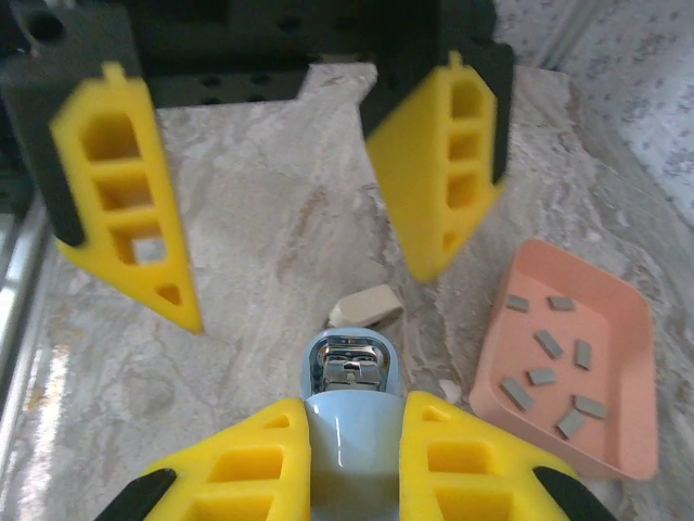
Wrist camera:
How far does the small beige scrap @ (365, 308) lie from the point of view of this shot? 31.4 centimetres
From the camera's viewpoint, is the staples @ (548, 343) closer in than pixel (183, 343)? no
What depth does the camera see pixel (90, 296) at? 30.8 centimetres
